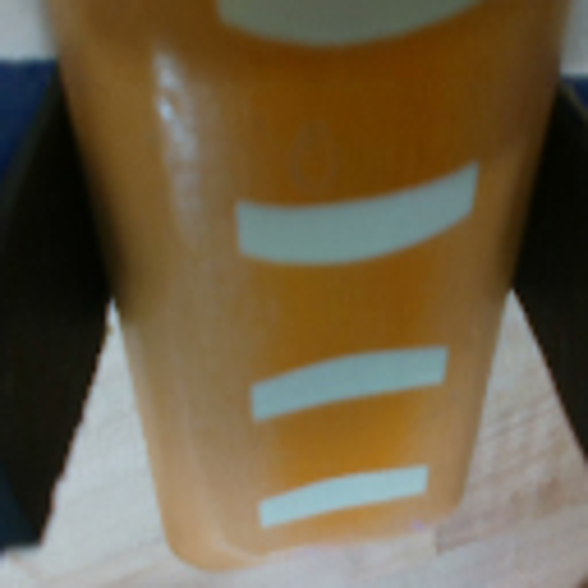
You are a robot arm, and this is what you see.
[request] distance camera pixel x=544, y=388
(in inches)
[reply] 4.7in
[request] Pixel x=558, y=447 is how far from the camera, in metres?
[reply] 0.128m
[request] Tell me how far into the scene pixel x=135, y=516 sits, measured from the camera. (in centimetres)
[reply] 12.2cm
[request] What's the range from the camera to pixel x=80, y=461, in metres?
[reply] 0.112m
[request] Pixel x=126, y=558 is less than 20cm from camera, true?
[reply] yes
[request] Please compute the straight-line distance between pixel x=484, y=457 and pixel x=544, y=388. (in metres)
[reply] 0.017m
